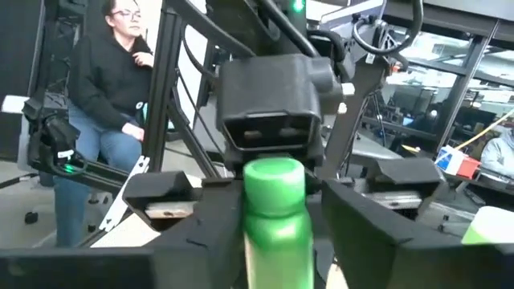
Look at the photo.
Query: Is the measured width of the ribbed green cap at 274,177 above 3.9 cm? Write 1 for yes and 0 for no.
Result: 0
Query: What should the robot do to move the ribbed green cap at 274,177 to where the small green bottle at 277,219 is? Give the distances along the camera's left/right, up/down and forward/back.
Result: right: 0.1 cm, down: 1.6 cm and forward: 0.3 cm
